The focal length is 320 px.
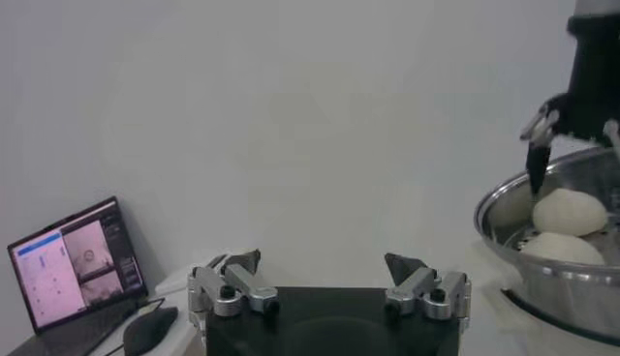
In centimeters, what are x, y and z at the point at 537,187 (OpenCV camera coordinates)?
(25.3, 0.9, 35.3)

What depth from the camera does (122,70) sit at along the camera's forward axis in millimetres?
710

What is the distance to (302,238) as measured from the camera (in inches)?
28.21

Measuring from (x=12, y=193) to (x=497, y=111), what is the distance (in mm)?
1164

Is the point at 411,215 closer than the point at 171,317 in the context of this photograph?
No

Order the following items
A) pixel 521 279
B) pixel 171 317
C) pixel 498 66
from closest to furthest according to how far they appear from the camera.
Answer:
pixel 521 279 → pixel 171 317 → pixel 498 66

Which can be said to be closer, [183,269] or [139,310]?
[139,310]

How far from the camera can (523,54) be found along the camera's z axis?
57.2cm

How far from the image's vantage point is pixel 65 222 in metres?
0.784

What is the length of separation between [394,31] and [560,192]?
0.390 m

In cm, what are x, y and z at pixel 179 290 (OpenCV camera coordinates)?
(-28.5, 24.0, 68.4)

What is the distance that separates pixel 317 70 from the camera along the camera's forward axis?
640mm

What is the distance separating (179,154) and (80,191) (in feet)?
0.961

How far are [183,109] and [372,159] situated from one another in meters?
0.427

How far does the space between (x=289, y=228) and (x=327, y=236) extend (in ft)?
0.290

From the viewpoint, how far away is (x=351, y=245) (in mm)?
702

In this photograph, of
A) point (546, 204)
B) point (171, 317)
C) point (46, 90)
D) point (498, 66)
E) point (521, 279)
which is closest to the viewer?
point (521, 279)

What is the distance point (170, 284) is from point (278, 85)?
500 mm

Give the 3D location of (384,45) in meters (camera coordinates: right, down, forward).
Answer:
(0.139, -0.256, 0.610)

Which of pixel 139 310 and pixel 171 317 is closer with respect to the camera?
pixel 171 317

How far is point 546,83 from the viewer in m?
0.576

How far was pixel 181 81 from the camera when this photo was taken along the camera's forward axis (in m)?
0.693

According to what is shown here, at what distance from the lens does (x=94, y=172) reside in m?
0.770
